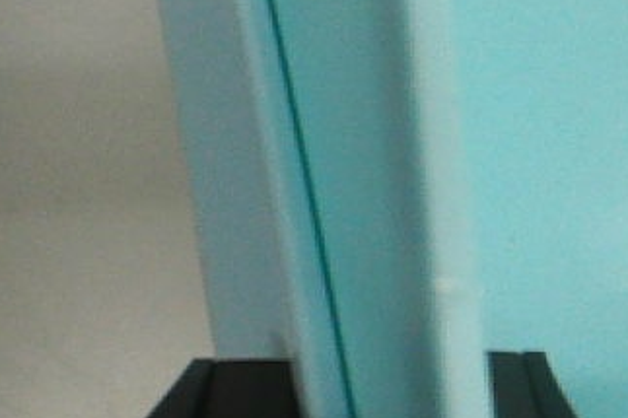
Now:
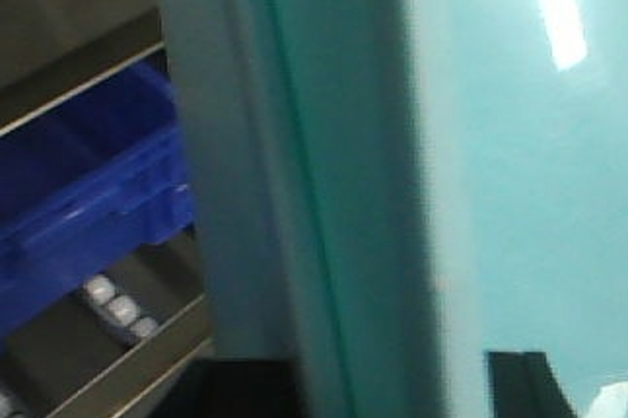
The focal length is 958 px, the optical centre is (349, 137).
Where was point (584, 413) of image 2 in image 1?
[584, 410]
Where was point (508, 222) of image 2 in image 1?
[507, 220]
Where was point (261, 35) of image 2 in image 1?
[261, 33]
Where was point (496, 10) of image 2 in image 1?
[495, 10]
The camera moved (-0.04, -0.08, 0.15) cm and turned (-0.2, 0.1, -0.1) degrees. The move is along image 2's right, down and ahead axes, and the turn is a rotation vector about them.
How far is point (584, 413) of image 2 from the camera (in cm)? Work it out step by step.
Same point in image 1: (584, 410)
Lens distortion: small
Without the rotation = (584, 410) rotated by (0.2, -0.1, 0.1) degrees = (582, 407)
Parallax in y = 407 - 413 = -6 px, too small to triangulate
Estimated depth ~ 18.7 cm
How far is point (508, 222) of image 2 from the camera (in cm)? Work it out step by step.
Same point in image 1: (507, 220)
Lens distortion: small
Without the rotation = (507, 220) rotated by (0.2, -0.1, 0.1) degrees = (505, 217)
Parallax in y = 217 - 222 = -5 px, too small to triangulate
Estimated depth ~ 17.3 cm
